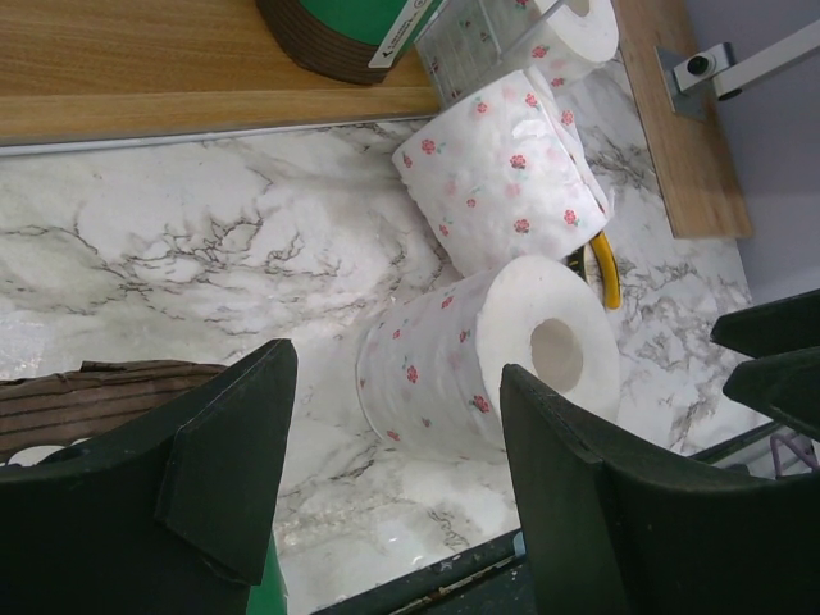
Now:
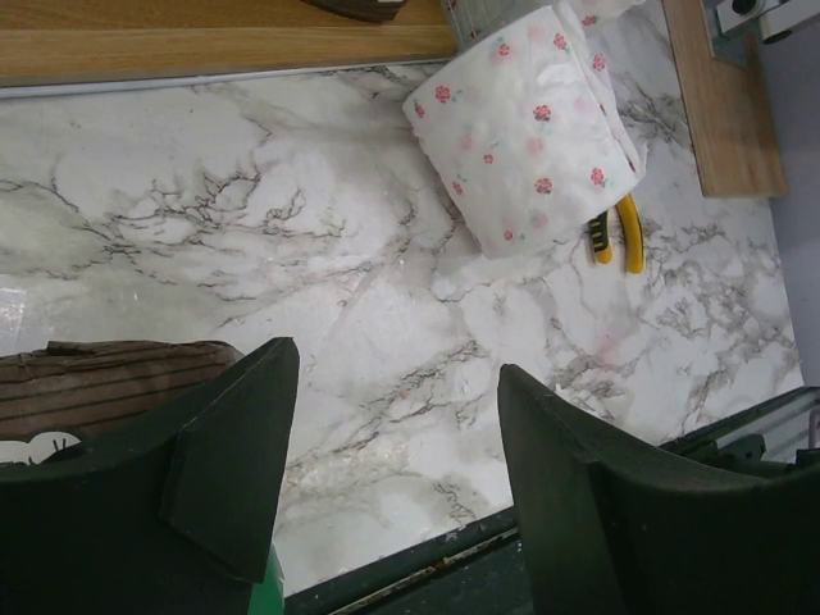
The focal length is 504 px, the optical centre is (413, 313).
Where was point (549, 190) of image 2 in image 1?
[527, 230]
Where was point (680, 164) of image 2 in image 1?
[650, 208]
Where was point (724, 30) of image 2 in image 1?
[682, 88]
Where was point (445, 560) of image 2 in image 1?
[441, 590]
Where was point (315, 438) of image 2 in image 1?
[314, 465]
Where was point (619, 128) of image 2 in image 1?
[588, 175]
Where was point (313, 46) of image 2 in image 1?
[310, 106]
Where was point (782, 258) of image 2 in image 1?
[752, 294]
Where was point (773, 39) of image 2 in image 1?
[726, 96]
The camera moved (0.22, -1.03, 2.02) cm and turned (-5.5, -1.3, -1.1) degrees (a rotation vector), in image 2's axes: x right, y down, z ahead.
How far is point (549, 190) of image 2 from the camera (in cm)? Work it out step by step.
Match in image 1: (527, 230)
Lens distortion: small
With the camera's turn undone = (527, 230) rotated by (5.5, 1.3, 1.1) degrees = (544, 181)
Parallax in y = 181 − 190 = -9 px, too small to triangulate
Depth by eye ≈ 28.3 cm
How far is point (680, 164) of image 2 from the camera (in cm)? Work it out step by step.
Match in image 1: (650, 208)
Lens distortion: small
With the camera's turn undone = (650, 208) rotated by (5.5, 1.3, 1.1) degrees = (673, 160)
Parallax in x = 673 − 680 = -7 px, too small to triangulate
Depth by eye ≈ 55.6 cm
